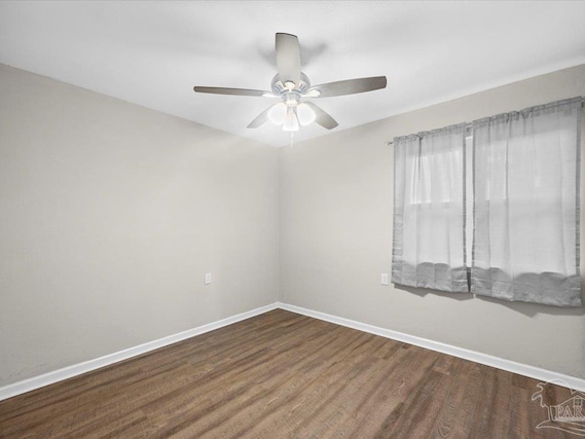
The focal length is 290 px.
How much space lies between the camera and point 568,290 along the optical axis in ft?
6.82

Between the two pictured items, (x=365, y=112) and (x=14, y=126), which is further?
(x=365, y=112)

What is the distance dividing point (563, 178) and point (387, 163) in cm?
147

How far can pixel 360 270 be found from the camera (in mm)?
3353

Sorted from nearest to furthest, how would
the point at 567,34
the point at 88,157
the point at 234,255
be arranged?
the point at 567,34
the point at 88,157
the point at 234,255

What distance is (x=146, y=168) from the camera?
2.88m

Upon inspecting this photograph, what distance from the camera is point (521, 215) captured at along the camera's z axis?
228 cm

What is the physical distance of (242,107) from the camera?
2.89 m

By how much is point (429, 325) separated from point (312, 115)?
229cm

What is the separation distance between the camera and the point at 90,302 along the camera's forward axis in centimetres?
253

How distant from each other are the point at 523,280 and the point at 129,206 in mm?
3503

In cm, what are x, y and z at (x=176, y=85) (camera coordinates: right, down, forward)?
(-99, -114, 249)

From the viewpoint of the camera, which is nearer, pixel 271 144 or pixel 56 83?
pixel 56 83

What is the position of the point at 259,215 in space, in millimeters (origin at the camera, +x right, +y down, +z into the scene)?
(-447, -57, 3967)

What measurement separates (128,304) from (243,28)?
2531 mm

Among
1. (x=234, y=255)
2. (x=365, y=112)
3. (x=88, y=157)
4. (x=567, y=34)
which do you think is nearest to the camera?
(x=567, y=34)

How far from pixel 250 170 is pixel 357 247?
171cm

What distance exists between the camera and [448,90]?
2.54 meters

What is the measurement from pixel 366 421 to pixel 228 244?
2.39 metres

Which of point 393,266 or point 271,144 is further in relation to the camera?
point 271,144

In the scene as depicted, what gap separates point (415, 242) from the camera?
113 inches

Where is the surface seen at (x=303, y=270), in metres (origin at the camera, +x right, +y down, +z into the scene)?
(0.16, 0.70, 3.93)

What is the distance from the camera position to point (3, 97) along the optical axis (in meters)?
2.17
